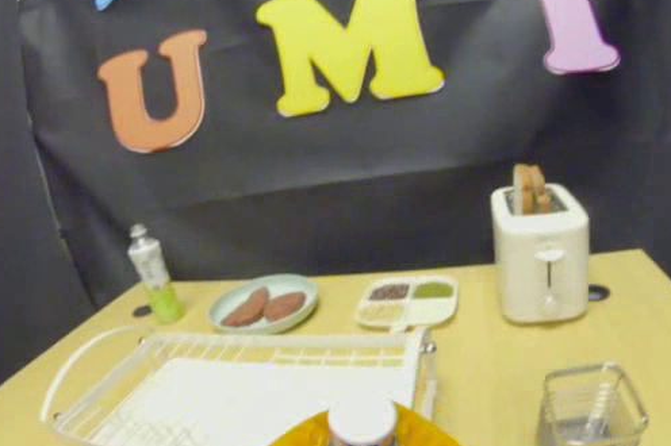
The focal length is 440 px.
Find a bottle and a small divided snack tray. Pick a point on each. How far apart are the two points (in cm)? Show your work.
Bottle: pixel (154, 273), depth: about 71.4 cm
Small divided snack tray: pixel (407, 300), depth: about 69.6 cm
Gap in the image plane: about 44.5 cm
Depth gap = 71.4 - 69.6 = 1.8 cm
Straight-line distance = sqrt(gap in the image plane^2 + depth gap^2) = sqrt(44.5^2 + 1.8^2) = 44.5 cm
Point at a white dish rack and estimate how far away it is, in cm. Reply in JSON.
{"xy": [187, 406], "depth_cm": 47.6}
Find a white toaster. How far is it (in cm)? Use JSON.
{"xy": [540, 252], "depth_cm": 53.6}
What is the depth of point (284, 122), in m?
0.873
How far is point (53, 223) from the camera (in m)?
0.958
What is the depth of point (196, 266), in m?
1.005
